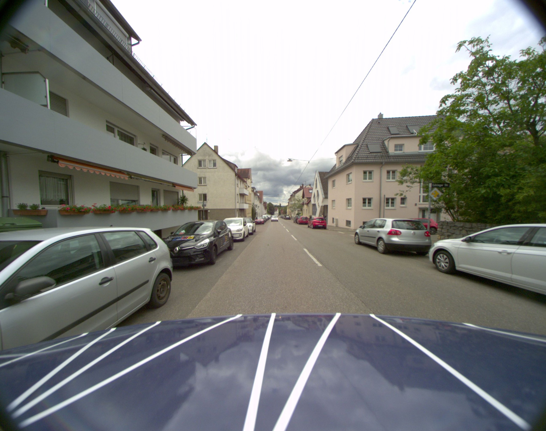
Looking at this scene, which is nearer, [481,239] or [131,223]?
[481,239]

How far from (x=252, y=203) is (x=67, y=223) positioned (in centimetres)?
4573

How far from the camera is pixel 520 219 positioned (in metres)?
6.87

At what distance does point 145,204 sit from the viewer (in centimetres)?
1119

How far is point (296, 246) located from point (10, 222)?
31.7 feet

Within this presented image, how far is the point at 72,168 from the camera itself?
599cm

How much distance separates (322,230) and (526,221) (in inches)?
617

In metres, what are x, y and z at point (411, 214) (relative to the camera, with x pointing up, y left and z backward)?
(0.34, -14.33, -20.05)

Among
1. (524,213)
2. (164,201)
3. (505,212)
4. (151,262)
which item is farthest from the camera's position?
(164,201)

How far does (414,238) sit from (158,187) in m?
14.0

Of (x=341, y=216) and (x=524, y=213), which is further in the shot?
(x=341, y=216)

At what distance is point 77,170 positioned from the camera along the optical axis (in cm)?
610

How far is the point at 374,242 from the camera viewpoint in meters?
7.92

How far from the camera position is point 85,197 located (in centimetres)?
760

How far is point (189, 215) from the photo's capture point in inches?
541

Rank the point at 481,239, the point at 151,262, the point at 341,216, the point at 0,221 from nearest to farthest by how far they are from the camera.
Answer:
1. the point at 151,262
2. the point at 481,239
3. the point at 0,221
4. the point at 341,216

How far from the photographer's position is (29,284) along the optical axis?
242 cm

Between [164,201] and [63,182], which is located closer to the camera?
[63,182]

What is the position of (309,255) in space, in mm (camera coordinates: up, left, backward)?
(-1555, -1484, -7923)

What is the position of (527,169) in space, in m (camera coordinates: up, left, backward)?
(1.92, -10.03, -7.59)

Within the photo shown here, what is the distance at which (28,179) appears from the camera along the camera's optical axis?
5853 millimetres

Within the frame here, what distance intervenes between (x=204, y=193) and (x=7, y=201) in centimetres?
2548

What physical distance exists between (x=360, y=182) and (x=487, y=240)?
1724cm
